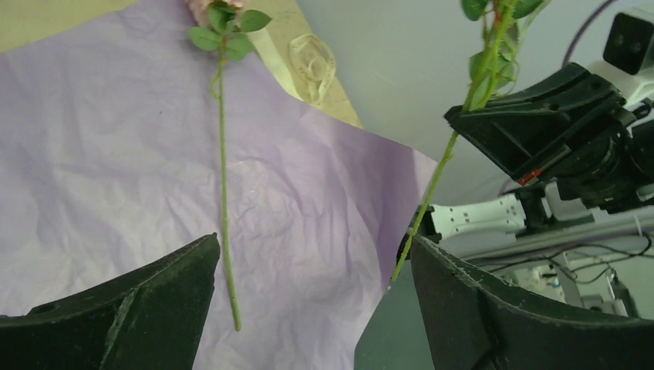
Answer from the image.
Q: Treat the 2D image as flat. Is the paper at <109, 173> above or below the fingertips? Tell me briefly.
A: The paper at <109, 173> appears above the fingertips in the 2D image.
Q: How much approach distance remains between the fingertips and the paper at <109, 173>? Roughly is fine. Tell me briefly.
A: Around 15 cm to go.
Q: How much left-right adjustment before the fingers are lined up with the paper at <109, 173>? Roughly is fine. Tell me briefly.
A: Best guess: 21 cm left.
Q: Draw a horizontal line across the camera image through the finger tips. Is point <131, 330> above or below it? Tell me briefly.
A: In the camera image, point <131, 330> is below the finger tips.
